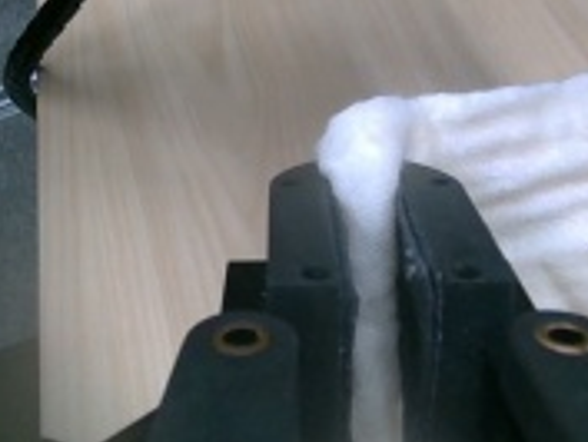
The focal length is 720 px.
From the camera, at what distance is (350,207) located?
98 mm

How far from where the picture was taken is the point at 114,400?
20.2 cm

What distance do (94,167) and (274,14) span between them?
9.2cm

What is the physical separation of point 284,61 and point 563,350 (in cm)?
21.3

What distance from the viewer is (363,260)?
0.095 metres

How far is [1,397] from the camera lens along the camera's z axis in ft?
1.239

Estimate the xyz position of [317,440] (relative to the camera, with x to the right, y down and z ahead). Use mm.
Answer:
(3, 24, 80)

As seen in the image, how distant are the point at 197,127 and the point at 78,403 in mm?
101

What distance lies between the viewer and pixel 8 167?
3.941 ft

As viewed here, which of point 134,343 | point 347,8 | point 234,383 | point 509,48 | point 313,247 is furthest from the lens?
point 347,8

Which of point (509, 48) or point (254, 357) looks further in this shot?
point (509, 48)

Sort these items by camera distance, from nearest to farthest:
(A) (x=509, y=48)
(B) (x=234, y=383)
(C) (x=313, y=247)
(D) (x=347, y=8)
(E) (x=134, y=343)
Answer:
(B) (x=234, y=383) < (C) (x=313, y=247) < (E) (x=134, y=343) < (A) (x=509, y=48) < (D) (x=347, y=8)

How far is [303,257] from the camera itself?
8.1 cm

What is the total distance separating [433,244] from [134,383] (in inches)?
5.60

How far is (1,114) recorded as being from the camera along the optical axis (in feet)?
4.188

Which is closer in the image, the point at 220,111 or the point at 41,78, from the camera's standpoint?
the point at 220,111

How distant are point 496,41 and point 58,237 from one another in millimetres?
164

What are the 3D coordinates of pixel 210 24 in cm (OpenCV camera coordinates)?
(-3.3, -7.9, 28.5)

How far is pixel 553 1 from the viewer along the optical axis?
0.835 ft

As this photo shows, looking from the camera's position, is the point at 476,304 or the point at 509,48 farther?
the point at 509,48

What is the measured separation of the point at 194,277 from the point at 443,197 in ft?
0.445

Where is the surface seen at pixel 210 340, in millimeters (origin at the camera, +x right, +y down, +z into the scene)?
(-8, 11, 69)

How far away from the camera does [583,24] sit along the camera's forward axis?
24.5cm
